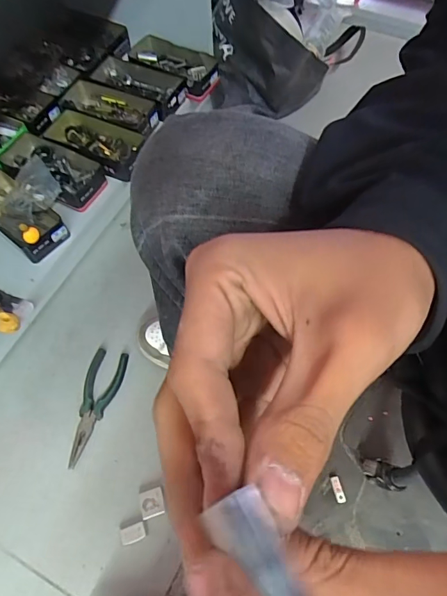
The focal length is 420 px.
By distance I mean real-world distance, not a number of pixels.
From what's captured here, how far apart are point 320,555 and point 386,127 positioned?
19.4cm

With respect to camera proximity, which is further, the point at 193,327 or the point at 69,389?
the point at 69,389

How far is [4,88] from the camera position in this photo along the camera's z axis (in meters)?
0.98

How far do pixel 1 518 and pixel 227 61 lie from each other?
1029mm

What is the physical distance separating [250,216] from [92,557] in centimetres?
60.6

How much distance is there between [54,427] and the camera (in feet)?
2.27

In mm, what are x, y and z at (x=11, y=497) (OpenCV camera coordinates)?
(-326, 307, 644)

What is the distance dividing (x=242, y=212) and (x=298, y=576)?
0.16 meters

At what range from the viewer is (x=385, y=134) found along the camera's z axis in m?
0.21

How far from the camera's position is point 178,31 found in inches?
40.01

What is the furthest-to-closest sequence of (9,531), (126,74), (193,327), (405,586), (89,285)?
(126,74) → (89,285) → (9,531) → (193,327) → (405,586)

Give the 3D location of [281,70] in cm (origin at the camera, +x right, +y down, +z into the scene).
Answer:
(12.7, -49.9, 91.9)

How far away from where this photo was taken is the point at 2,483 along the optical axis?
65.3 centimetres

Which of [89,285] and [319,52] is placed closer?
[89,285]

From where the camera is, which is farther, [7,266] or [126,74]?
[126,74]

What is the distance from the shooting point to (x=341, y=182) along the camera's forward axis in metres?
0.20

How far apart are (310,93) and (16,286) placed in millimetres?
791

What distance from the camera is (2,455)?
0.67m

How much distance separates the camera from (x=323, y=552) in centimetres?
10.8

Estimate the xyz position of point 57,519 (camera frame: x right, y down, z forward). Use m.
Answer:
(-0.249, 0.333, 0.629)

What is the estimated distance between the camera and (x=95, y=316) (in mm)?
763

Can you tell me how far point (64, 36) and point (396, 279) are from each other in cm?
120.2

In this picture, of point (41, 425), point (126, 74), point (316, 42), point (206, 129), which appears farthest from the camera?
point (316, 42)
